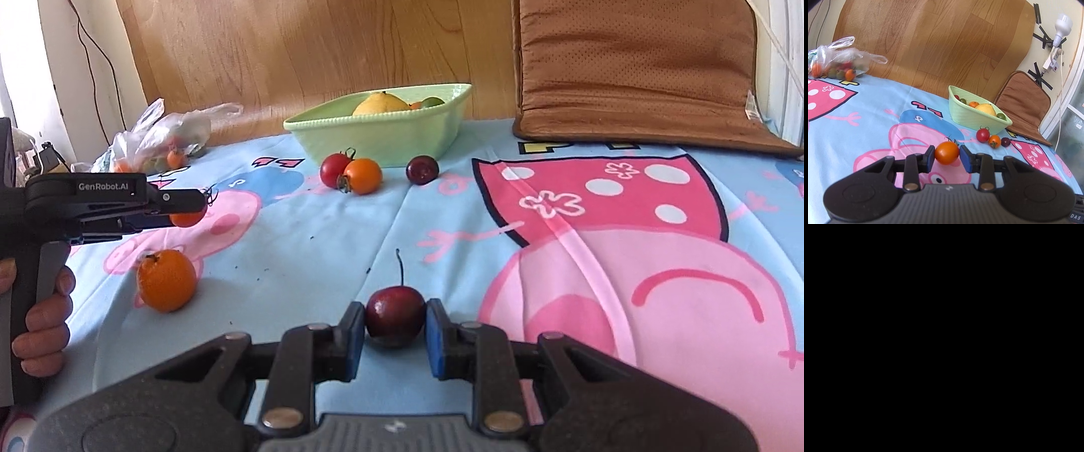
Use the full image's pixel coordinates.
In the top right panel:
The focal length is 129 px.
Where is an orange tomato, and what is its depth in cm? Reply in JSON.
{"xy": [947, 153], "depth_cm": 13.8}
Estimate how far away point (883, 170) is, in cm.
7.2
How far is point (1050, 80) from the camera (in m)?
0.51
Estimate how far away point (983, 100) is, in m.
0.44
